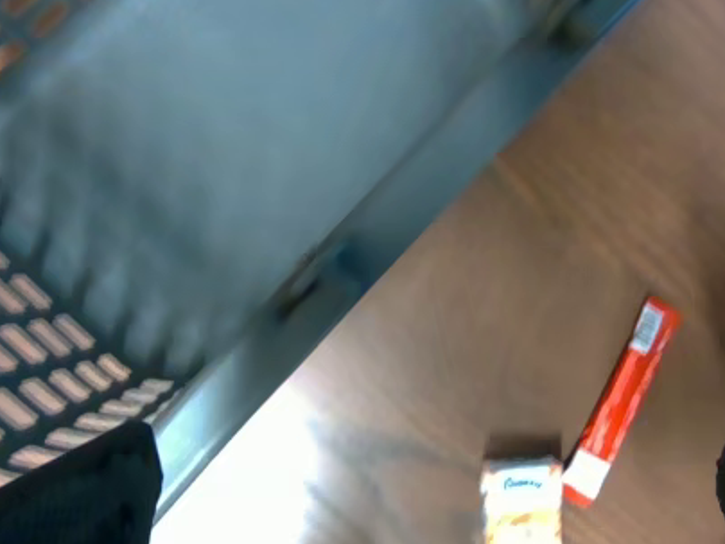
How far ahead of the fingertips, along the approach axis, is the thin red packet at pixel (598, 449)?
24.3 cm
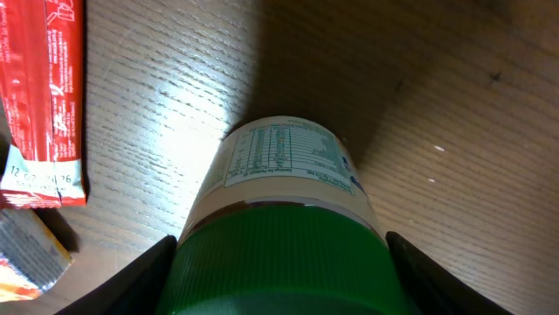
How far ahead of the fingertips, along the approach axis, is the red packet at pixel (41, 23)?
3.7 cm
